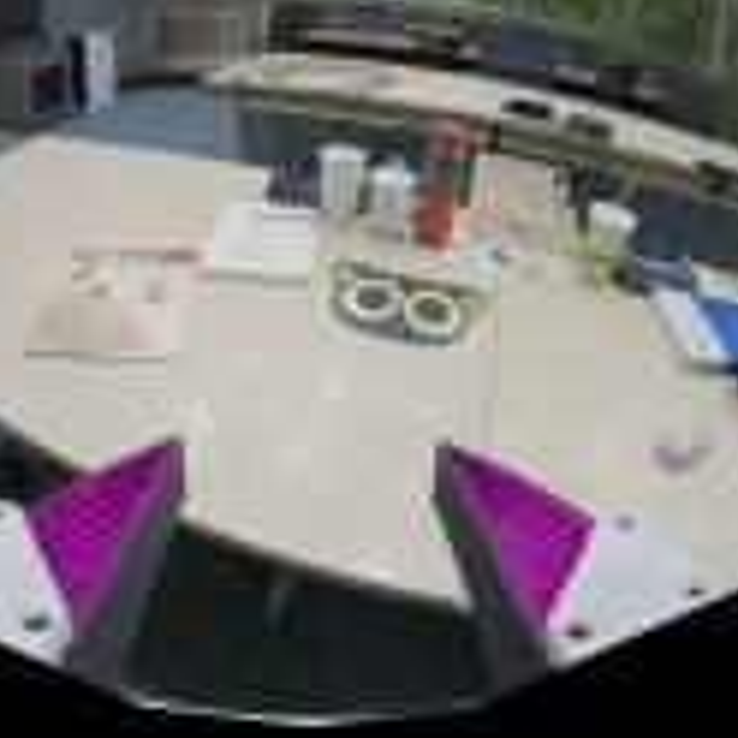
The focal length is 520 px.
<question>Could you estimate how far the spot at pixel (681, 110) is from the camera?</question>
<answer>262.4 cm</answer>
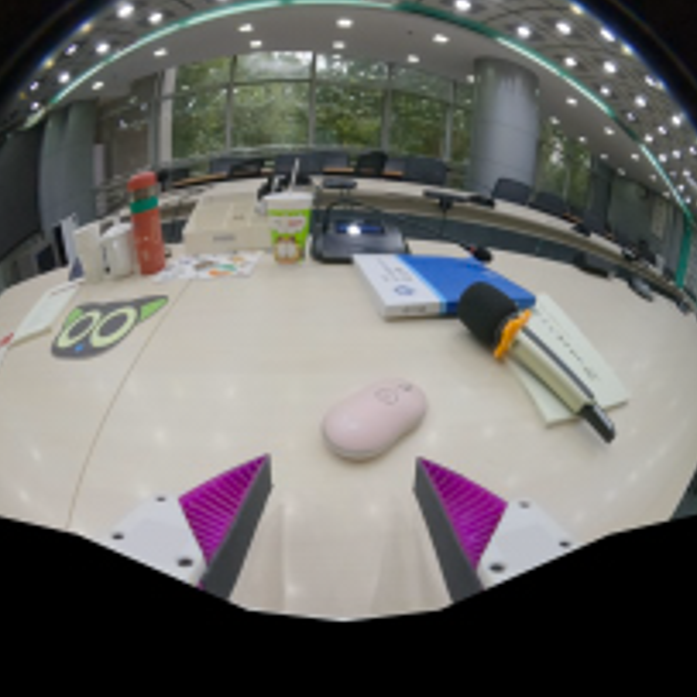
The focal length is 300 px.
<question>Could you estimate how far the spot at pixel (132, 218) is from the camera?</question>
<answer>44.0 cm</answer>
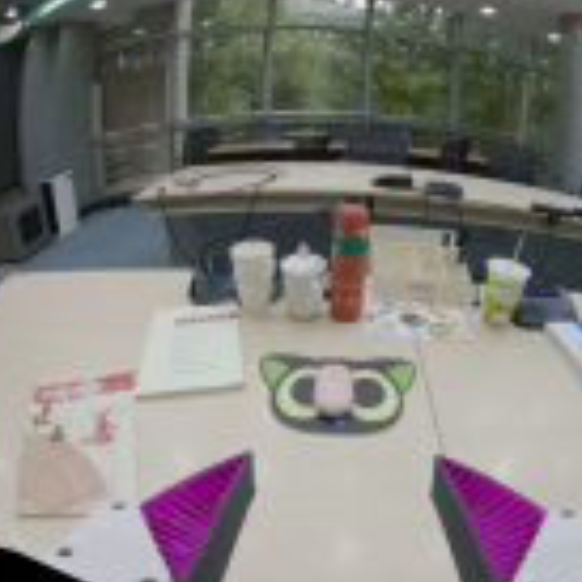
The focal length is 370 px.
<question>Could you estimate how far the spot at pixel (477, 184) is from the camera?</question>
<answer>209.2 cm</answer>
